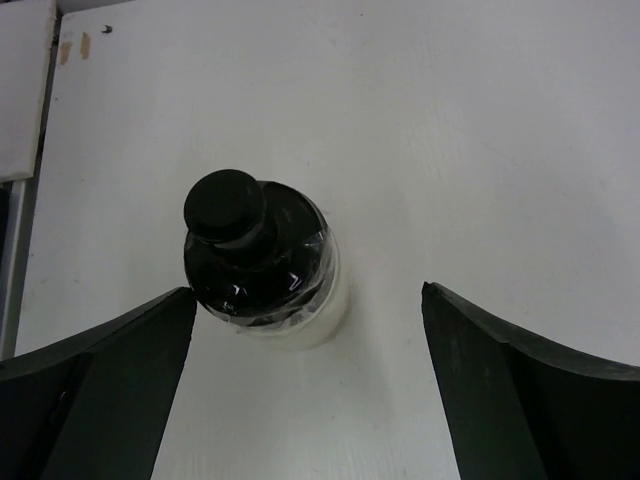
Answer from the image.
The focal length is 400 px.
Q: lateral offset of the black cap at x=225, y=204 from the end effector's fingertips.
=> 2.2 centimeters to the left
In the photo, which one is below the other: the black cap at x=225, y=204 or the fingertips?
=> the fingertips
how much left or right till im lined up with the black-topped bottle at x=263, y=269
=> 1.5 centimeters to the left
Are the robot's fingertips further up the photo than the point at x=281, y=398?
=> yes
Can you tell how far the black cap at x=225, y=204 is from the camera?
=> 11.4 centimeters
